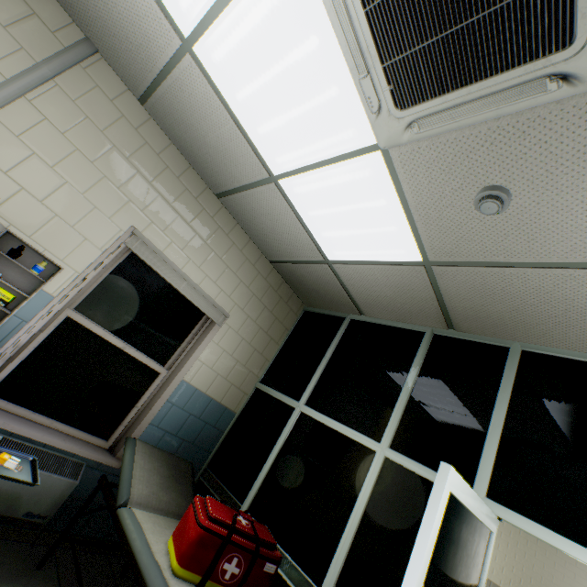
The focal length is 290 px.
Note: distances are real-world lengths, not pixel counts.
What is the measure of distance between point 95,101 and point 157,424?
2.95 metres

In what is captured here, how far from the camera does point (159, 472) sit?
101 inches

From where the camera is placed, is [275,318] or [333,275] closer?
[333,275]

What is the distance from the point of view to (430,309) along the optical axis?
274 cm

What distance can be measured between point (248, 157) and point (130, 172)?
1.09 metres

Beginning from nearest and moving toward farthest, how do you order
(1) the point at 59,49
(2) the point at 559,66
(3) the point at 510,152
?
1. (2) the point at 559,66
2. (3) the point at 510,152
3. (1) the point at 59,49

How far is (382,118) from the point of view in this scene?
1536 mm

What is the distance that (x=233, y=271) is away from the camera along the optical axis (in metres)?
3.41

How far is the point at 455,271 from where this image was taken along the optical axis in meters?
2.21

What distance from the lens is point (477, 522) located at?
170 centimetres

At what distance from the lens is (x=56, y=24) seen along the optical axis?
219 cm

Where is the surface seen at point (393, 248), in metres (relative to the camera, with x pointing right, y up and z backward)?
(0.81, 0.36, -2.36)

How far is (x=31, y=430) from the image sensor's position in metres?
2.23

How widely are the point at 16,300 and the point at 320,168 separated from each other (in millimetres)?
2437

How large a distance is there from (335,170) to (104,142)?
1962 mm

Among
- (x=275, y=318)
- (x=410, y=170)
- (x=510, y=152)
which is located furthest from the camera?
(x=275, y=318)

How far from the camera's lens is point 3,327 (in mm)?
2139

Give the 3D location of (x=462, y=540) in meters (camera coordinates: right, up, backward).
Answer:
(0.90, -1.32, -1.56)

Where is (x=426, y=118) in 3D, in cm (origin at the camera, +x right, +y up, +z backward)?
(65, 85, -143)

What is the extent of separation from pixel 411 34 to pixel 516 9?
358 millimetres

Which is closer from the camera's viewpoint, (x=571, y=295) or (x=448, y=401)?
(x=571, y=295)

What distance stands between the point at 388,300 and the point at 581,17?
88.8 inches

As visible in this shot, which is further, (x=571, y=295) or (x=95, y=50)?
(x=95, y=50)
